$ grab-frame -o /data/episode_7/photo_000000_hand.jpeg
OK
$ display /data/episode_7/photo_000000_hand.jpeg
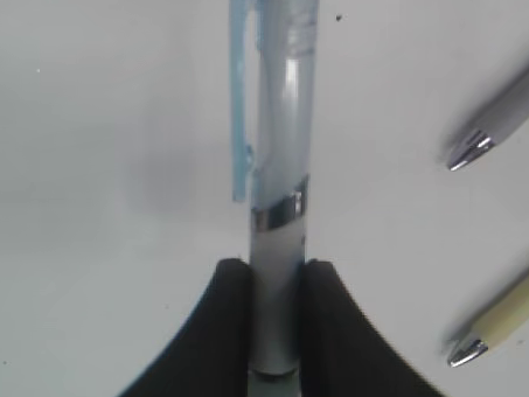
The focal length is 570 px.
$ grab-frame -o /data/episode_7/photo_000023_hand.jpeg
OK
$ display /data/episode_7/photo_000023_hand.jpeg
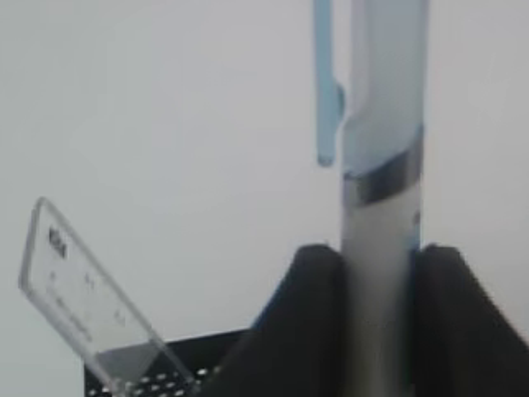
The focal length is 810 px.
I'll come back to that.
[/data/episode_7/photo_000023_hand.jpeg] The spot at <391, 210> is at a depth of 4.2 inches.
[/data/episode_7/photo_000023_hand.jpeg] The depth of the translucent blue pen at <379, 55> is 3.8 inches.
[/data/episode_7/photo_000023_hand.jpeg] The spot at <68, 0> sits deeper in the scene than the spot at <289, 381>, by 20.2 inches.
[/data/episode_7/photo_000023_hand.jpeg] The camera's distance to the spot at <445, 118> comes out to 18.3 inches.
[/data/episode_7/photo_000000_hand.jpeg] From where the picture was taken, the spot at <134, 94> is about 6.9 inches away.
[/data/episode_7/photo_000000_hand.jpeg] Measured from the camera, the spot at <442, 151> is 7.8 inches away.
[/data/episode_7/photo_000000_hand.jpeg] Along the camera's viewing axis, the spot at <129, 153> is 7.2 inches out.
